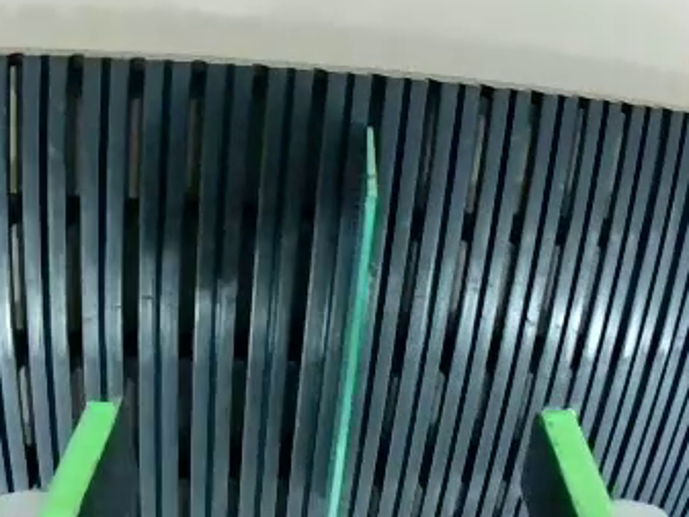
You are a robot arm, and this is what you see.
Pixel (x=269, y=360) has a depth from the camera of 21.5 cm.
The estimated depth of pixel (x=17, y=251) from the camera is 19.0 cm.
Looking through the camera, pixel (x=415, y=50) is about 21.4 cm away.
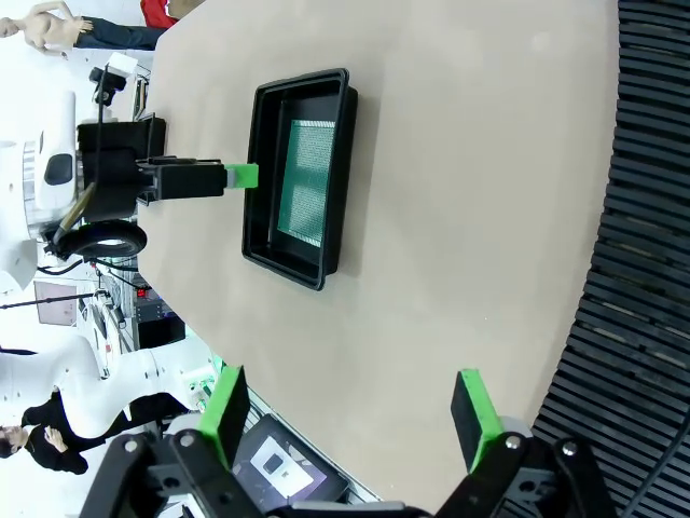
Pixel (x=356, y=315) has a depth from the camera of 34.6 cm.
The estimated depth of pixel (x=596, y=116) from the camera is 18.4 cm.
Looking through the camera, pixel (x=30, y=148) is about 22.4 cm away.
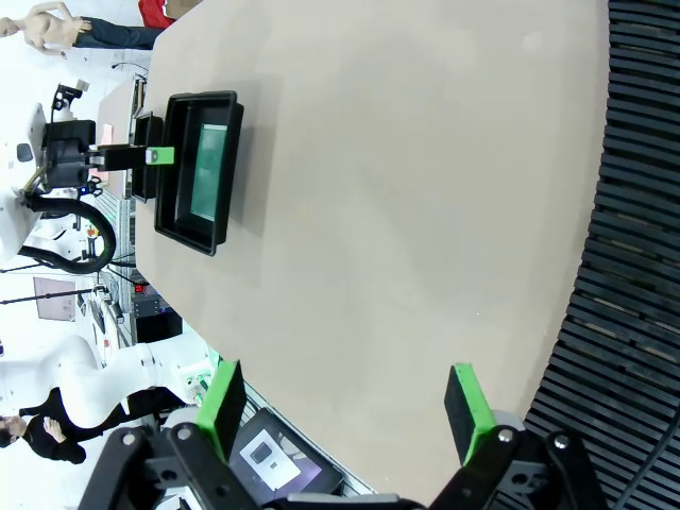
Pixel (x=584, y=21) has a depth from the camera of 17.0 cm.
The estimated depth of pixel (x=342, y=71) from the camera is 32.5 cm.
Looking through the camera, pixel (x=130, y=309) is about 176.3 cm away.
